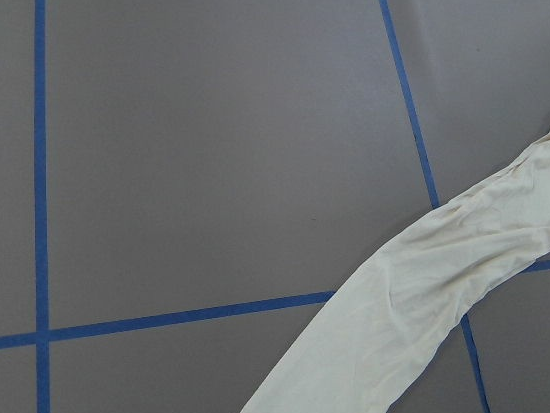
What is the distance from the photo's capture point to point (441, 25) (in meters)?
0.60

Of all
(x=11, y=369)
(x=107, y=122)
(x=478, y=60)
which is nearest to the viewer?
(x=11, y=369)

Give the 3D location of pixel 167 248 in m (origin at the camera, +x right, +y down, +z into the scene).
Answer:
(-0.101, 0.040, 0.440)

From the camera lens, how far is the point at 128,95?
0.48 meters

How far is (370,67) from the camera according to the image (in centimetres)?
55.3

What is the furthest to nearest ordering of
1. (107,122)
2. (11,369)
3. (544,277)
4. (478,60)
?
(478,60)
(544,277)
(107,122)
(11,369)

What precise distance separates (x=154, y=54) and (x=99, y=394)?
33.8 centimetres

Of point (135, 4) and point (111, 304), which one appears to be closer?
point (111, 304)

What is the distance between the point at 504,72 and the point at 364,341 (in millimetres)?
398

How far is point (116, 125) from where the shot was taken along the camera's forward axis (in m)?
0.47

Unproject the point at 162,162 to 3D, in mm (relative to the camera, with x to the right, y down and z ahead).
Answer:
(-112, -44, 465)

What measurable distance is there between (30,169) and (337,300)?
1.034 ft

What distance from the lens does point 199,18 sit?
525 mm

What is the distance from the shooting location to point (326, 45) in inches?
21.63

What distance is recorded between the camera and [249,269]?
0.45m

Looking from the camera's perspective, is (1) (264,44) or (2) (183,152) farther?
(1) (264,44)

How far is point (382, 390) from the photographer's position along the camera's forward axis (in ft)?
1.42

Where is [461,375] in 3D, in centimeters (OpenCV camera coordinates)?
(18.6, 16.9, 46.0)

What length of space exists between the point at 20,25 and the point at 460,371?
1.857 feet

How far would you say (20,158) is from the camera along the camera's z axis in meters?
0.44

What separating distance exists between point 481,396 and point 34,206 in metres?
0.47

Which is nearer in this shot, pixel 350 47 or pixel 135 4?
pixel 135 4

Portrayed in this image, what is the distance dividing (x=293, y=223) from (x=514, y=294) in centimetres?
25.5
